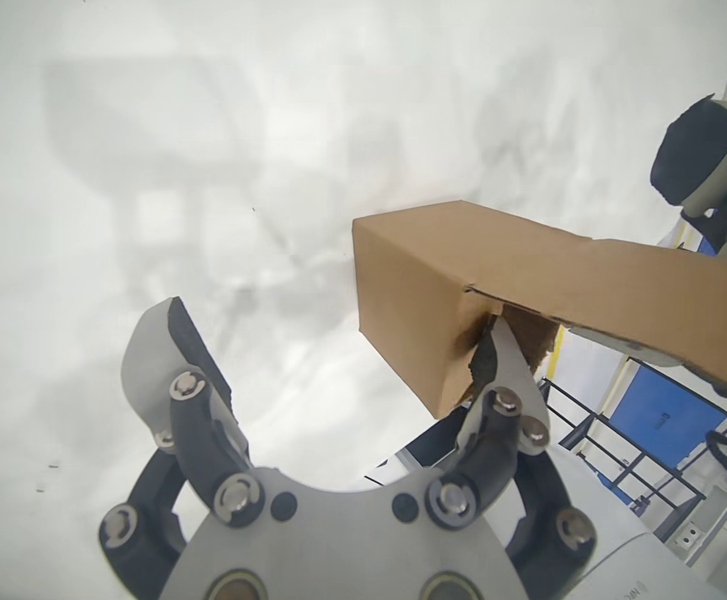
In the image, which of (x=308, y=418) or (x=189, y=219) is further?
(x=308, y=418)

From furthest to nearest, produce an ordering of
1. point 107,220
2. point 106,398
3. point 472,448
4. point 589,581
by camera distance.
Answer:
1. point 589,581
2. point 106,398
3. point 107,220
4. point 472,448

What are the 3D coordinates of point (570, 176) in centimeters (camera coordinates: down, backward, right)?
(-10.4, -23.9, 17.4)

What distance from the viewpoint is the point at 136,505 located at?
6.4cm

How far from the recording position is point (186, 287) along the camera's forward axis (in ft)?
0.423

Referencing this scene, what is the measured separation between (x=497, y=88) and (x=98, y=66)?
190 mm

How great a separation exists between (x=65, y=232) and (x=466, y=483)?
0.511 feet

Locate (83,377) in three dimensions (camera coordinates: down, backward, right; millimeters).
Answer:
(37, -121, -134)

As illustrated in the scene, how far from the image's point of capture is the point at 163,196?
10.9 centimetres

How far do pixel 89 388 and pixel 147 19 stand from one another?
6.17 inches

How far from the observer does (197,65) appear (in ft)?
0.312

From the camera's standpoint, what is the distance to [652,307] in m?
0.083

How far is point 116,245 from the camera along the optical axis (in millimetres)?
107

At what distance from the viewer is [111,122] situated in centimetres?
9.0

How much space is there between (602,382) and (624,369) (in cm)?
48.4

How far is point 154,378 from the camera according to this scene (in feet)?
0.259

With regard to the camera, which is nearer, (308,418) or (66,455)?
(66,455)

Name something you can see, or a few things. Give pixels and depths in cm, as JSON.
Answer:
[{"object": "carton", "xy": [435, 284], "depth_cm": 11.4}]
